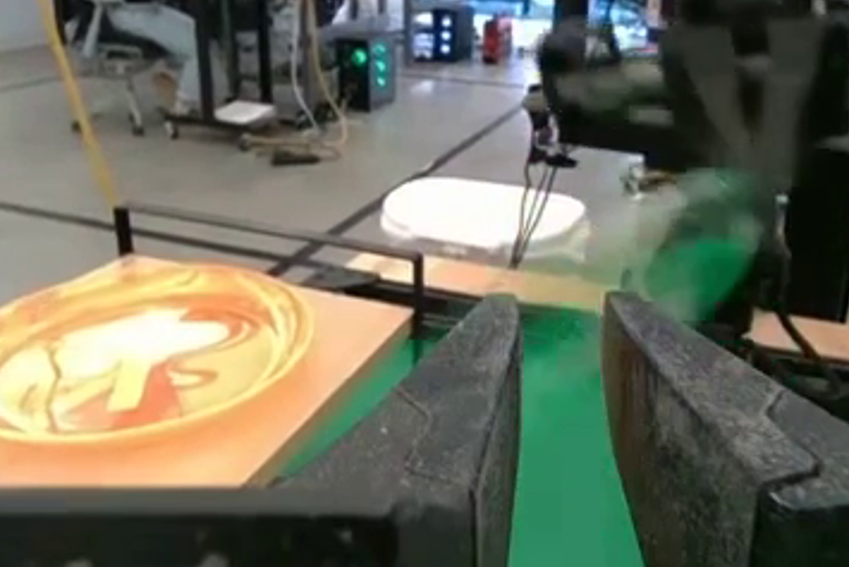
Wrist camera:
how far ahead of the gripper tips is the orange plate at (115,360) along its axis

8.2 inches ahead.

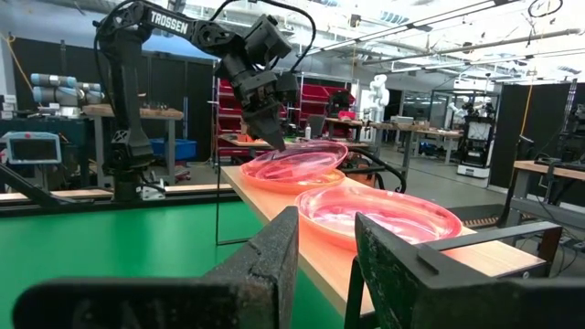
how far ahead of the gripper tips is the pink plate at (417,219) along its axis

6.6 inches ahead.

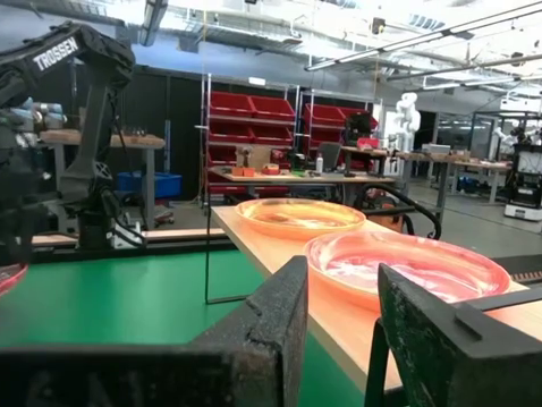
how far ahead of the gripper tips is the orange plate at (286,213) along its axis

14.3 inches ahead.

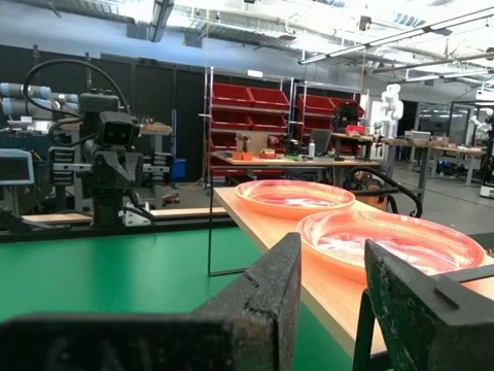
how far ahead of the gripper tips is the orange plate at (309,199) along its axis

13.7 inches ahead.

